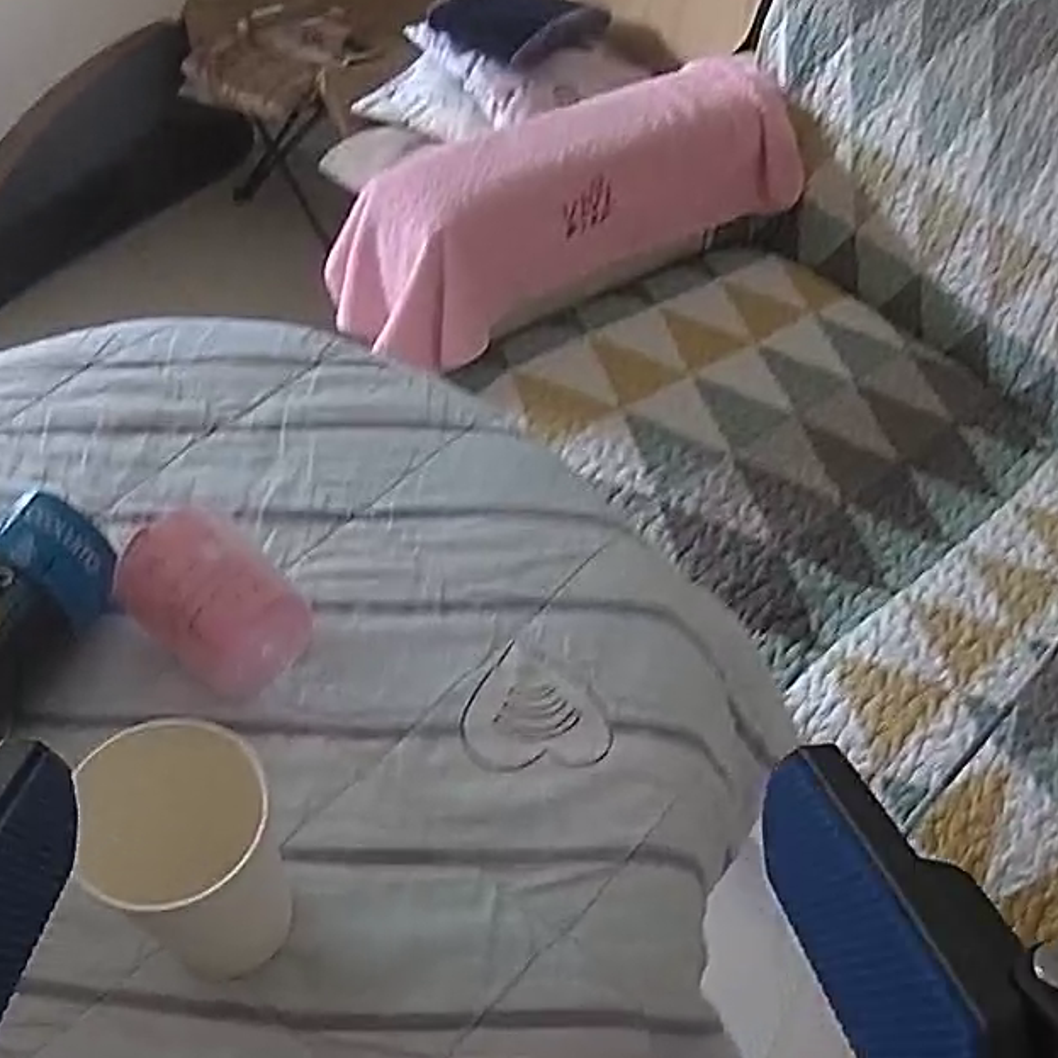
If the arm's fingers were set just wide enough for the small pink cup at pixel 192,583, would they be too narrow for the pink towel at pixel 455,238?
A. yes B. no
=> A. yes
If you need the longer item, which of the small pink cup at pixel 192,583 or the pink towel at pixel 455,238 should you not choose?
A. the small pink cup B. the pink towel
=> A. the small pink cup
